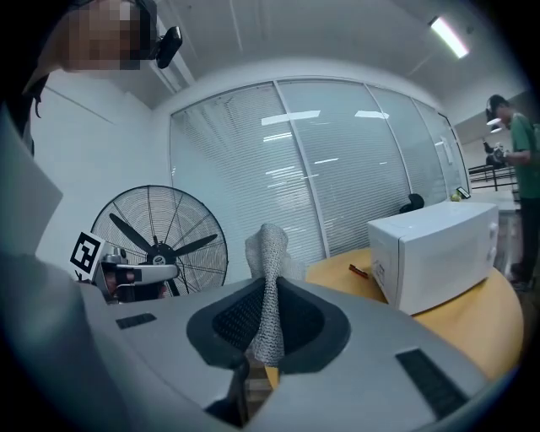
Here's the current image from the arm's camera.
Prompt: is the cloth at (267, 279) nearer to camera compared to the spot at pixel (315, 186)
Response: Yep.

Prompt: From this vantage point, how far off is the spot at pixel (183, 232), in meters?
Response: Around 0.615 meters.

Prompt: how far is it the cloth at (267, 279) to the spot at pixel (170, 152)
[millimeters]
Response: Around 1370 millimeters.

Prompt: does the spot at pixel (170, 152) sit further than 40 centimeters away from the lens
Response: Yep.

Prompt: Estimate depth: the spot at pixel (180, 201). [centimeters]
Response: Around 60.4 centimeters.

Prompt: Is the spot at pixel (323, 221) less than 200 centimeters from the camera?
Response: Yep.

